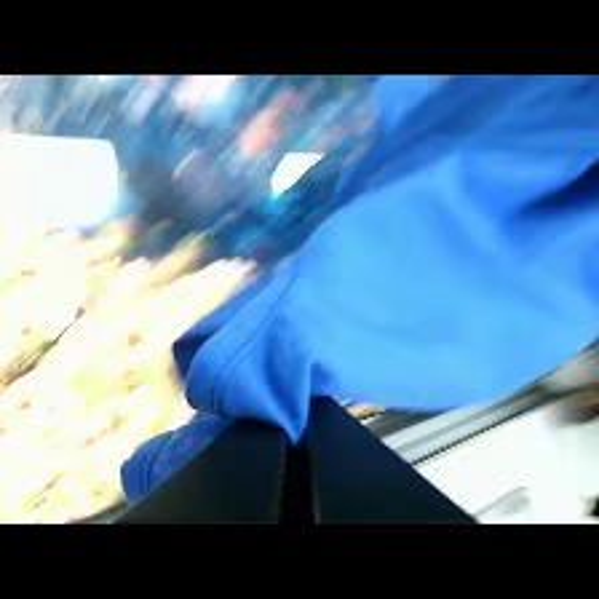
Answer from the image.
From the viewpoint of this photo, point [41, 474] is 45 cm away.
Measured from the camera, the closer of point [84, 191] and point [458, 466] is point [84, 191].
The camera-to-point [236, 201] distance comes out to 60 cm.
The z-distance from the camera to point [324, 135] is 66 cm.
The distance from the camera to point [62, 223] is 49 cm.
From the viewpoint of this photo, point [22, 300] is 46 cm away.
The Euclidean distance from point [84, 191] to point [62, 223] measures 4 cm.
